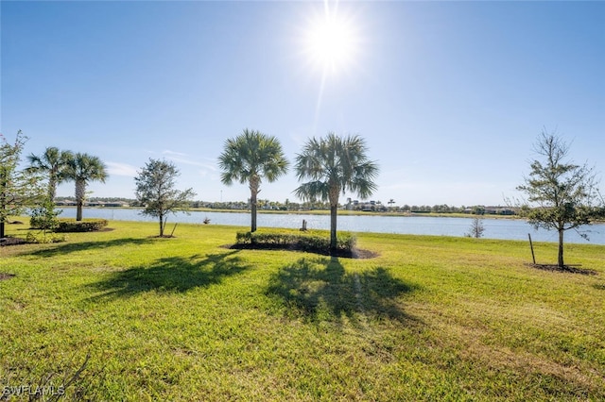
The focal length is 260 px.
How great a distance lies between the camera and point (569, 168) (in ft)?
35.1

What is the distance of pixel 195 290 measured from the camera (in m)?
6.79

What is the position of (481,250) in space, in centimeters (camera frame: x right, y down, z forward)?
(1099, 305, 1589)

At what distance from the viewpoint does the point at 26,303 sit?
18.5 feet

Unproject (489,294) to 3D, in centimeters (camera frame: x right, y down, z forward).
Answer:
(498, 251, 691)

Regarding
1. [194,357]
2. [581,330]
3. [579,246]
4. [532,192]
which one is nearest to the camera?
[194,357]

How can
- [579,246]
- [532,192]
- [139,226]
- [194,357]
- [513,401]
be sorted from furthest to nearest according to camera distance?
[139,226], [579,246], [532,192], [194,357], [513,401]

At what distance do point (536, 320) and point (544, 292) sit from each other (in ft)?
8.98

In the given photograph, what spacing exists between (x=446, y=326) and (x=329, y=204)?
977 centimetres

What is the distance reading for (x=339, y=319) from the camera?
518cm

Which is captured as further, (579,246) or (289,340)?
(579,246)

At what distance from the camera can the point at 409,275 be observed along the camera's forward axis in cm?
866

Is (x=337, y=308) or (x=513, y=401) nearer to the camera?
(x=513, y=401)

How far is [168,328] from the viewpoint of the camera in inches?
182

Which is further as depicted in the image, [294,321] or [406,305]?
[406,305]

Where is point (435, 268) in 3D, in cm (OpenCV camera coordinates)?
(495, 252, 966)

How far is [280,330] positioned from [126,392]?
230 cm

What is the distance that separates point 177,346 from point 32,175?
7.98 m

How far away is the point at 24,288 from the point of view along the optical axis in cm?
660

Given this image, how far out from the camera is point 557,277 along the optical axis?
884 centimetres

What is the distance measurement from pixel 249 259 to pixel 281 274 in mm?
2832

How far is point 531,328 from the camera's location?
4.89 meters

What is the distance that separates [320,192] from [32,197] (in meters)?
11.3
